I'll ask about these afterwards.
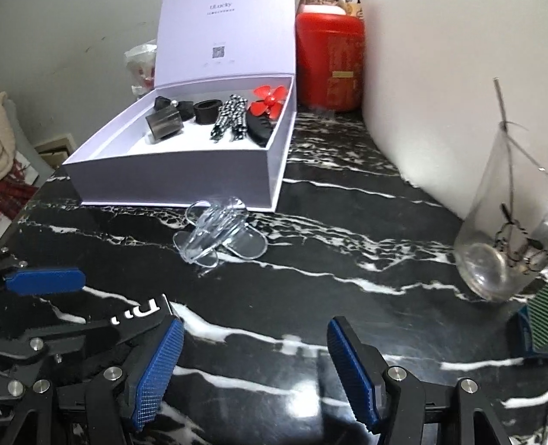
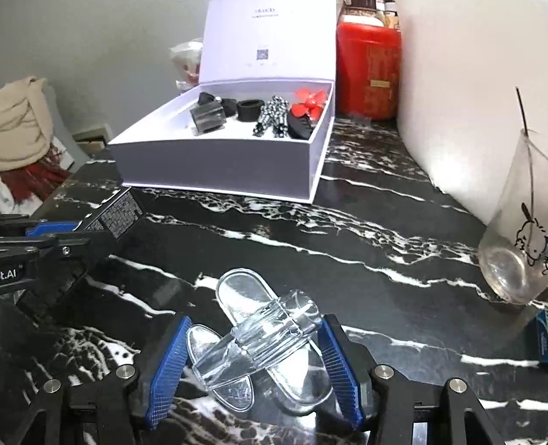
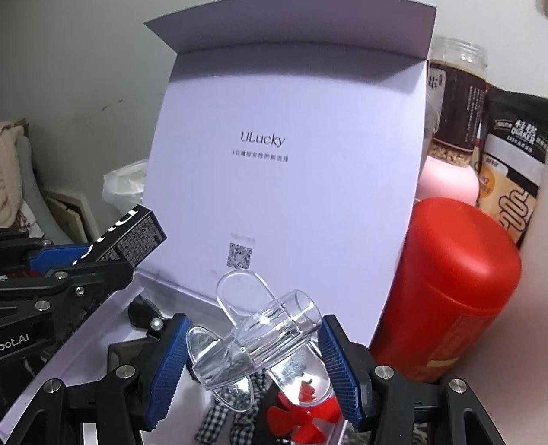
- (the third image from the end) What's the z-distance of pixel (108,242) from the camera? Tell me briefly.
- About 0.207 m.
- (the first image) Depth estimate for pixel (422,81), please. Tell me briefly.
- Approximately 0.193 m.
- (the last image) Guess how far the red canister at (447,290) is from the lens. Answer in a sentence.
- The depth is 0.129 m.
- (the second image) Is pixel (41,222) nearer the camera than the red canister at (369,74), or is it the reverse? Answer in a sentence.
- It's pixel (41,222).
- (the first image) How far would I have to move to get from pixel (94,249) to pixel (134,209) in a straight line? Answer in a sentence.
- That's roughly 0.056 m.
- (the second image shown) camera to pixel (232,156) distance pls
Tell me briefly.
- About 0.221 m.
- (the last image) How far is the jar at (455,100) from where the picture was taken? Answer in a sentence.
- That's 0.172 m.
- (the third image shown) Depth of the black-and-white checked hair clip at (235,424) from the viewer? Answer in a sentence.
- Its depth is about 0.157 m.
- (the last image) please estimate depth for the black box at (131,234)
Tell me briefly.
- About 0.139 m.
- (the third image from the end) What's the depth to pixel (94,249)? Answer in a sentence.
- It's roughly 0.202 m from the lens.
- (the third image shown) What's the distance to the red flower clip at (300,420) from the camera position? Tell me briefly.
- Depth: 0.147 m.
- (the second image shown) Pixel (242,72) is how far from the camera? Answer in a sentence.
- That's 0.376 m.
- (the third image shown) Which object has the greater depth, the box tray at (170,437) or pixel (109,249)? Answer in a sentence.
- The box tray at (170,437) sits farther back.
